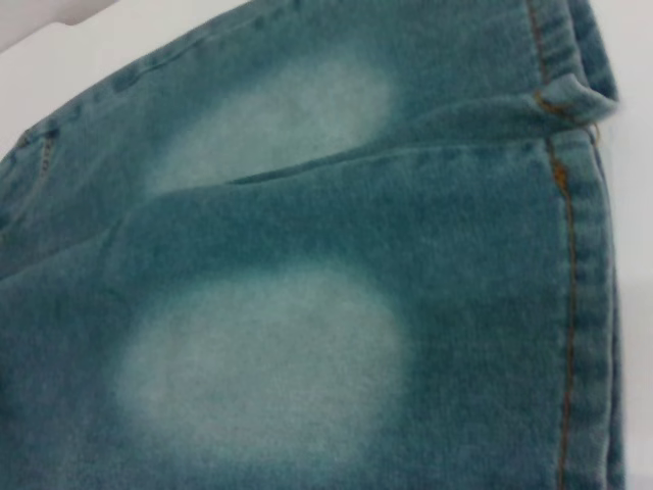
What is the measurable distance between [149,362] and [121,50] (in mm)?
263

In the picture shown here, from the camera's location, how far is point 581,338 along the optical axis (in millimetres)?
219

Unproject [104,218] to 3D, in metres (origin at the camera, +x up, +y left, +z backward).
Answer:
(0.019, 0.148, -0.401)

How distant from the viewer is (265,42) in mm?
374

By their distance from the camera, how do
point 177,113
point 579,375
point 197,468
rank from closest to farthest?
point 579,375, point 197,468, point 177,113

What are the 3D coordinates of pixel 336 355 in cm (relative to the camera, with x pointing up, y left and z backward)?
(-4.8, -0.1, -27.3)

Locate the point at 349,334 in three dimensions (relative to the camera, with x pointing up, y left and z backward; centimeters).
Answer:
(-3.8, -0.7, -27.3)

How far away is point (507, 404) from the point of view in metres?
0.226

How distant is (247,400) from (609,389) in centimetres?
15.9

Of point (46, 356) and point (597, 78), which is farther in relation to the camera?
point (46, 356)

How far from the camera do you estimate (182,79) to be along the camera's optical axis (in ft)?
1.339

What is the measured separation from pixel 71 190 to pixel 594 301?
0.353 meters

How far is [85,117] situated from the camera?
0.457 m

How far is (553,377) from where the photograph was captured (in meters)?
0.220

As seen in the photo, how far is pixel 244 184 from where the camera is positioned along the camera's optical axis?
1.031ft

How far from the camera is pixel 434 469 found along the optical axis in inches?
9.16

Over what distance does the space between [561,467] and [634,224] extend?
90mm

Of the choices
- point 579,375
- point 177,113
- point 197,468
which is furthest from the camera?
point 177,113

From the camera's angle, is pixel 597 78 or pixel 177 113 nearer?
pixel 597 78

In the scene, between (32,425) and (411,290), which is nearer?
(411,290)

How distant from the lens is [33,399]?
1.239 ft

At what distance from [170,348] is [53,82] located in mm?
308
